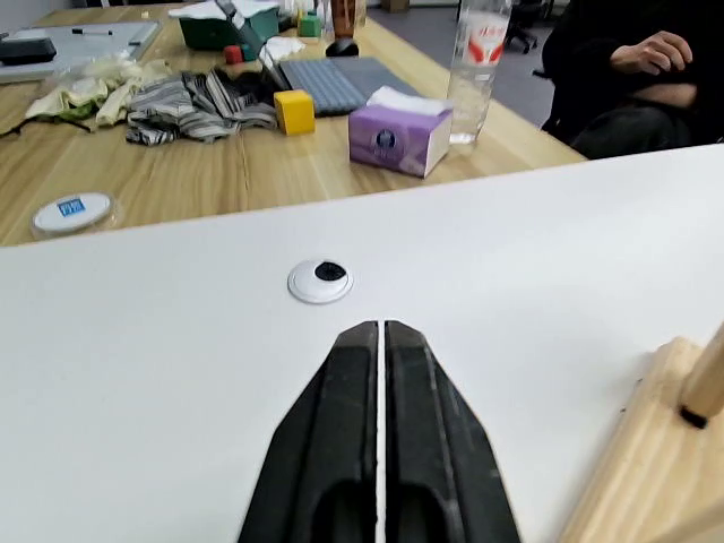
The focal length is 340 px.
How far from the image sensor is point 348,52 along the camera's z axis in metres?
0.845

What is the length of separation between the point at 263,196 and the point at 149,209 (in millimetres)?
127

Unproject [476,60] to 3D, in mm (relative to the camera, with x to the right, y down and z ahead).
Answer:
(140, -319, 462)

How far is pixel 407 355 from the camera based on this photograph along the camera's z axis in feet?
0.241

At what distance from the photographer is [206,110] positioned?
53.6 cm

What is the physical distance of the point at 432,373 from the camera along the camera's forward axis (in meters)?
0.070

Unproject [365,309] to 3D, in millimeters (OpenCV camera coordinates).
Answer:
(-6, 10, 286)

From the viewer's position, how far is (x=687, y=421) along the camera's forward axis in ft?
0.668

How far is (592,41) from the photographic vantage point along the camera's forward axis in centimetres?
83.6

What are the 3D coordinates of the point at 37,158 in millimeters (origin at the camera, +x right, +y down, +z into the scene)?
(-463, -192, 469)

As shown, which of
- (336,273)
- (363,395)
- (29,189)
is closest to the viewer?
(363,395)

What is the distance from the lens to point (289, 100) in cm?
52.5

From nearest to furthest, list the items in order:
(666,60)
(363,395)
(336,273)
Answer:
(363,395)
(336,273)
(666,60)

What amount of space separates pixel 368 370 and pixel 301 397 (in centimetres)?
1.4

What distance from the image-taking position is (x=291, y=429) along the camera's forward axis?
63 mm

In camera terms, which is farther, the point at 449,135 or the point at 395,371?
the point at 449,135

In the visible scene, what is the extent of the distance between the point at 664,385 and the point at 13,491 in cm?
39.3

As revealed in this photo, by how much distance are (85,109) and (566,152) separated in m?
0.781

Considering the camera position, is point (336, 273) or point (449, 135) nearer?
point (336, 273)

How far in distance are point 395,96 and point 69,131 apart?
0.501 meters

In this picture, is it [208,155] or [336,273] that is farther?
[208,155]

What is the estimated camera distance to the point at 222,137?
52.8 cm

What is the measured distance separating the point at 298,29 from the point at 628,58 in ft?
2.840
